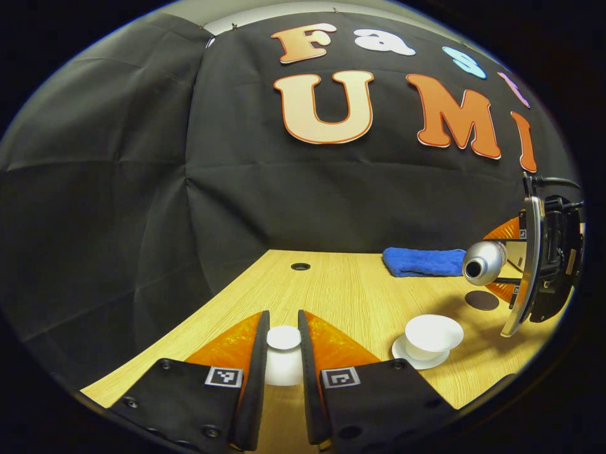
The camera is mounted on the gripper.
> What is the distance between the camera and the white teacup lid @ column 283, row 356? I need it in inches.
3.4
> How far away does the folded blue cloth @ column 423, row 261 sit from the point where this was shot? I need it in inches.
19.4
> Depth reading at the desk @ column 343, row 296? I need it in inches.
15.7
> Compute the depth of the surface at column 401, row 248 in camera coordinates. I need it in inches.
23.7
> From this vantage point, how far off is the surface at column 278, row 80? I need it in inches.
19.6
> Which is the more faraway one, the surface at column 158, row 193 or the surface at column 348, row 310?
surface at column 158, row 193
